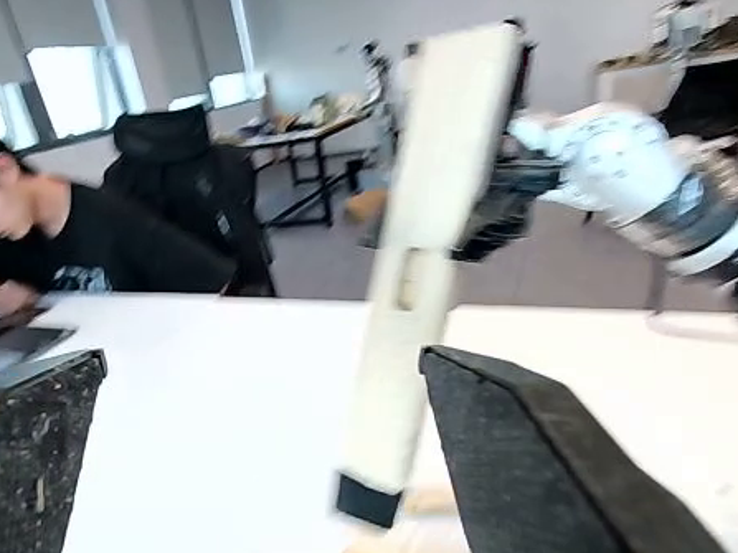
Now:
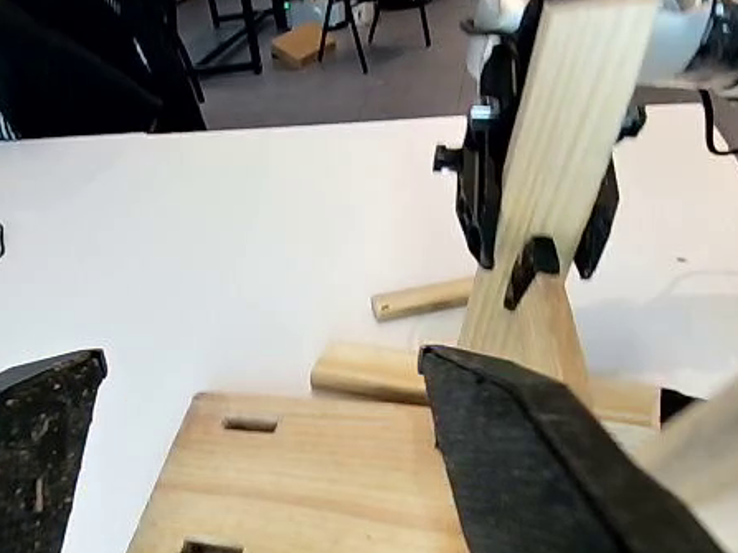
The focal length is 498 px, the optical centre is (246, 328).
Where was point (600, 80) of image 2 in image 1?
hidden
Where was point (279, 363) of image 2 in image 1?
[309, 550]
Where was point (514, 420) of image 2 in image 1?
on the gripper
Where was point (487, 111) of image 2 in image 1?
hidden
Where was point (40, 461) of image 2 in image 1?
on the gripper
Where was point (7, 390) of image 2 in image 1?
on the gripper
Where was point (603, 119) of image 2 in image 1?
hidden
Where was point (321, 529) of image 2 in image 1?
out of view
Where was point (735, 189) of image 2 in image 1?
out of view
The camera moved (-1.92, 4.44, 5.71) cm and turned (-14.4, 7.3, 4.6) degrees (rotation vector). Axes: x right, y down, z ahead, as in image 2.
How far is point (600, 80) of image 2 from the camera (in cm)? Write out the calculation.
Match in image 1: hidden, so can't triangulate
Depth by eye ≈ 20.2 cm
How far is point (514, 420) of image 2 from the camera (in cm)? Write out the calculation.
Match in image 1: it moves with the camera, so can't triangulate
Depth by eye ≈ 6.7 cm
